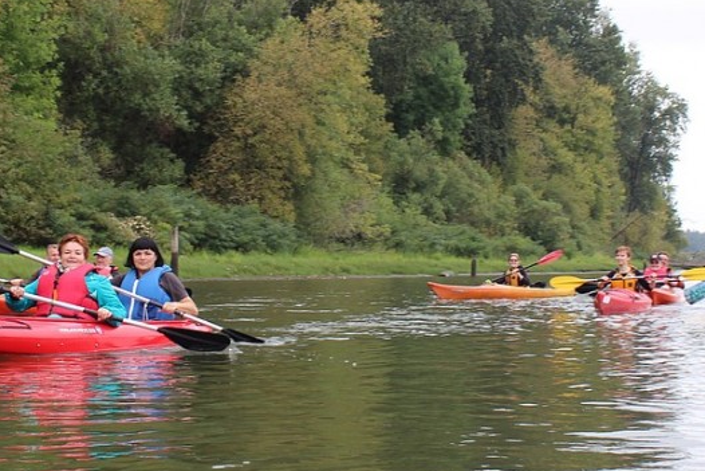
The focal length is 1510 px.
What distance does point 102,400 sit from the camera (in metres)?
12.1

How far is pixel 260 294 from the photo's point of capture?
102 feet

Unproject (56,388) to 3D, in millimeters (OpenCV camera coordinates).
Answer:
(-2513, 1298, 12859)

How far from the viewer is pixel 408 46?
60.7 meters

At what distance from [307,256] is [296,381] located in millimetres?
33545

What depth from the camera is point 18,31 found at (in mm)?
41769

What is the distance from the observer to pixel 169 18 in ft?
161

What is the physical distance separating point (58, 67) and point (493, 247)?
2388cm

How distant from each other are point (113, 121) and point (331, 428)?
37405mm

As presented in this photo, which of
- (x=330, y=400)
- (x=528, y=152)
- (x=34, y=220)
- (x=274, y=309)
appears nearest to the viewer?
(x=330, y=400)

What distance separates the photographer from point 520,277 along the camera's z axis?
31.1 meters

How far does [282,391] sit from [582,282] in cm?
1588

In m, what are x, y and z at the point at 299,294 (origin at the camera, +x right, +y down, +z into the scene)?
(-1.12, 1.24, 31.87)

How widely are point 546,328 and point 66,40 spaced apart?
26.9m

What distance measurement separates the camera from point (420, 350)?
56.8 ft

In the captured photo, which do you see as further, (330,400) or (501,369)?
(501,369)

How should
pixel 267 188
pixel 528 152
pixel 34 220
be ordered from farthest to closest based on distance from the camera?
pixel 528 152 > pixel 267 188 > pixel 34 220

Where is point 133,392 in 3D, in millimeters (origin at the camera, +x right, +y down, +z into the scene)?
(-1836, 1312, 12687)

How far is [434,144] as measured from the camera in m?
66.9

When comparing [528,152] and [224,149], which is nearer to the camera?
[224,149]

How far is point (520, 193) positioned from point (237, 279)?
113 ft

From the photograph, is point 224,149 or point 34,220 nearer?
point 34,220

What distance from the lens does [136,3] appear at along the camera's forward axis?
46.7 m
